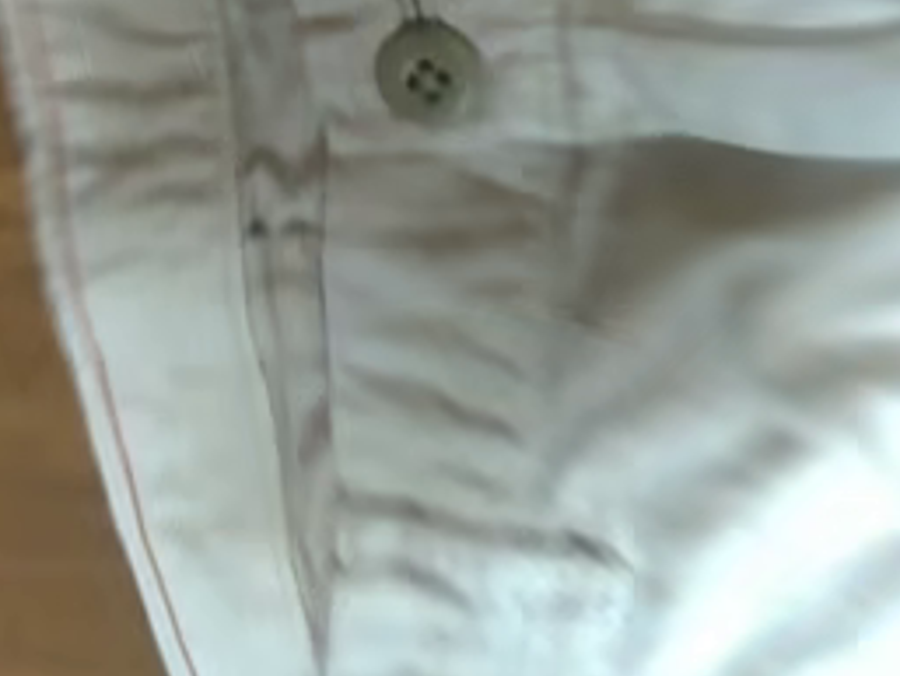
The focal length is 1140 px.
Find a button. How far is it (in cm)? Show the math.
Position in the image: (428, 57)
Endpoints: (410, 121), (443, 22)
Size in pixels = √((443 - 410)² + (121 - 22)²) = 104 px
True size ≈ 1.7 cm
Distance = focal length · true size / size in pixels = 1140 · 1.7 / 104 = 18.6 cm
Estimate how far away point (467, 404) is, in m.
0.216
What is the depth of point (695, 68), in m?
0.177
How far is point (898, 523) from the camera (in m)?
0.214
